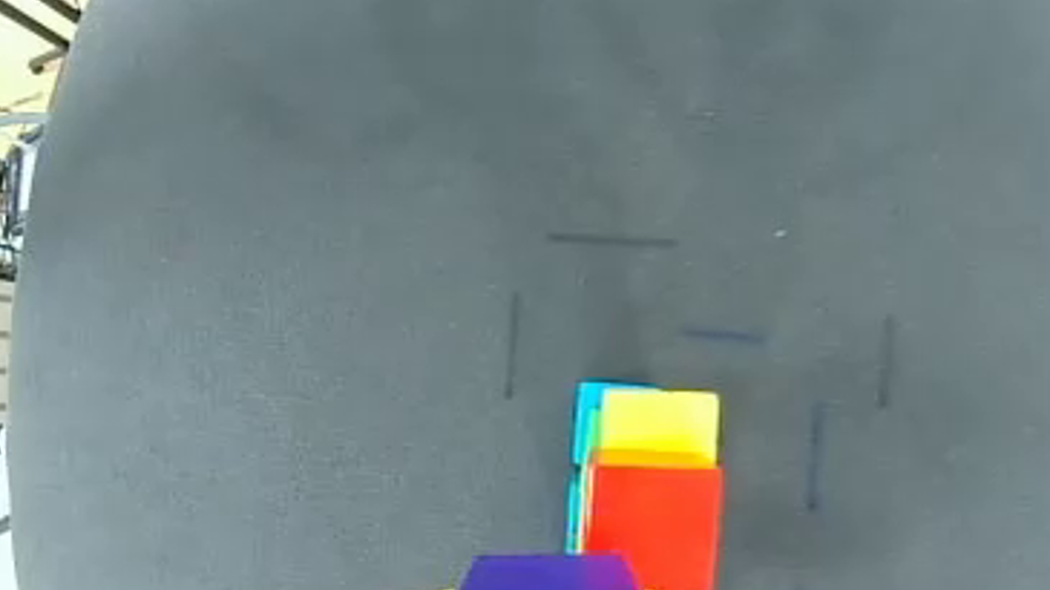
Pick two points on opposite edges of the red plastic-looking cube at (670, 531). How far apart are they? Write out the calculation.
Actual span ≈ 3.0 cm
Edge pixels: (589, 524), (718, 536)
Span in the image = sqrt((718 - 589)^2 + (536 - 524)^2) = 130 px
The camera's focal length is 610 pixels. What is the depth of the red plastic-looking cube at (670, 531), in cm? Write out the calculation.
Distance = focal length * actual span / span in the image = 610 * 3.0 / 130 = 14.1 cm
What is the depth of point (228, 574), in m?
0.255
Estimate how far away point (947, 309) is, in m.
0.234
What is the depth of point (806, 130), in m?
0.239
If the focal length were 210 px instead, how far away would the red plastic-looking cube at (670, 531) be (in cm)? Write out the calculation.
Distance = focal length * actual span / span in the image = 210 * 3.0 / 130 = 4.8 cm
